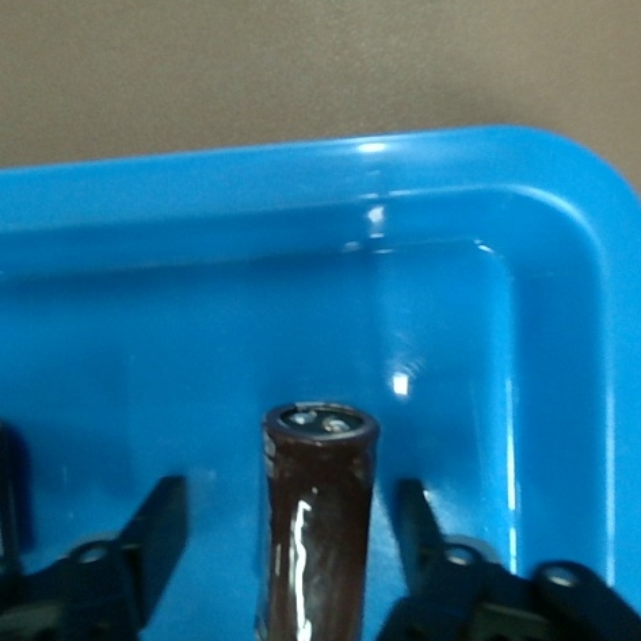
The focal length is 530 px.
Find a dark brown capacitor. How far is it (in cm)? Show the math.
Pixel: (320, 445)
Opposite edges: (268, 520), (368, 524)
Span in the image = √((368 - 268)² + (524 - 520)²) = 100 px
Physical span ≈ 2.4 cm
Depth = focal length × physical span / span in the image = 530 × 2.4 / 100 = 12.7 cm
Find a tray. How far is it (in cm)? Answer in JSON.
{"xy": [456, 285], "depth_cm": 14.3}
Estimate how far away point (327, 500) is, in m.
0.119
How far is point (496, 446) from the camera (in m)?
0.150
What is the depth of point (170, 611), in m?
0.158
